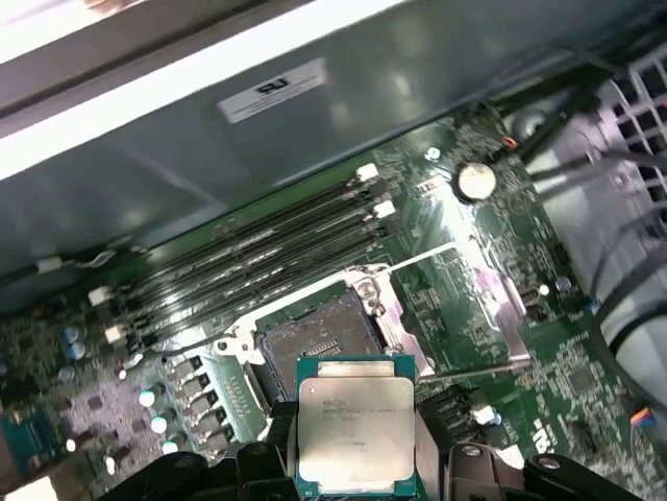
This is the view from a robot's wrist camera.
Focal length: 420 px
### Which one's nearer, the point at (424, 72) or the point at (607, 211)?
point at (424, 72)

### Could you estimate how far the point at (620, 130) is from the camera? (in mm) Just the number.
233

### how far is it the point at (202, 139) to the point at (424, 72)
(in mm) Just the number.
86

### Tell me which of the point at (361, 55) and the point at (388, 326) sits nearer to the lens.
point at (361, 55)

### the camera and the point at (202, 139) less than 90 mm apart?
no

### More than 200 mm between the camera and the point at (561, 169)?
yes

